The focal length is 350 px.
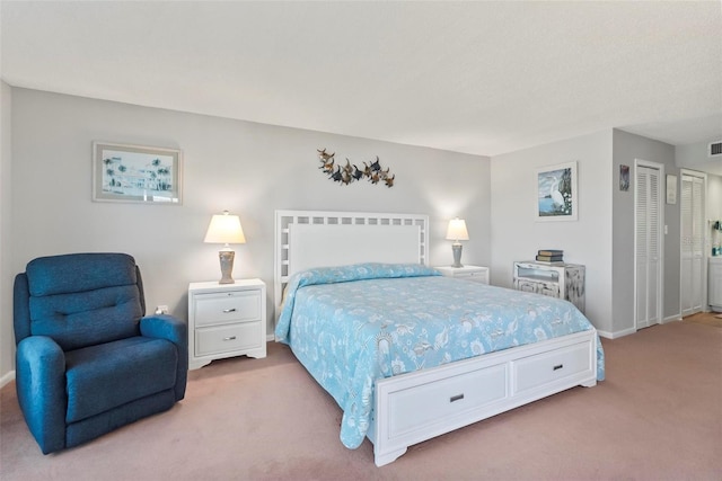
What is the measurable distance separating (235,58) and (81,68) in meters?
1.15

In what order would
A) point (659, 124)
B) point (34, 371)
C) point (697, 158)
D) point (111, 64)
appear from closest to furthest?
point (34, 371), point (111, 64), point (659, 124), point (697, 158)

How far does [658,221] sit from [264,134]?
4.87m

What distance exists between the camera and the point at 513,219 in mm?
4891

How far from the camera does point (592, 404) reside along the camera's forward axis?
236 cm

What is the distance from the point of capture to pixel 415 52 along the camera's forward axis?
2.20 metres

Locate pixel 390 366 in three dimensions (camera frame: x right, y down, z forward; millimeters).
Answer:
(159, 670, 1834)

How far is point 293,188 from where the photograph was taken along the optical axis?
12.6ft

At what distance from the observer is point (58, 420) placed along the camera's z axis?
181 cm

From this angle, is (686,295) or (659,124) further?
(686,295)

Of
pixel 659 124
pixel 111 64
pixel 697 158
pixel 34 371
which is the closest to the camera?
pixel 34 371

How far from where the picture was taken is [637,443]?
76.4 inches

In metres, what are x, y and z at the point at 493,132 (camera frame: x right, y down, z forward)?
(1.52, -1.24, 3.95)

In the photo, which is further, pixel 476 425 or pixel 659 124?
pixel 659 124

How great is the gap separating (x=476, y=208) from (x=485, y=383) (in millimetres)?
3442

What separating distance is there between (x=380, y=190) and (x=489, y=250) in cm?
208

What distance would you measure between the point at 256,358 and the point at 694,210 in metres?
6.05

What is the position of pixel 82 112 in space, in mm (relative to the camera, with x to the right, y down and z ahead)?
(-2382, -1102, 2961)

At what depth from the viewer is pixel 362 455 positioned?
184cm

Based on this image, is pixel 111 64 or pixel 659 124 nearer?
pixel 111 64

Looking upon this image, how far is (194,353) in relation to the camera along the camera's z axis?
2961mm

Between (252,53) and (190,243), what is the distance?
1.94 metres

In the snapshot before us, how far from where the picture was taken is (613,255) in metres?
3.77
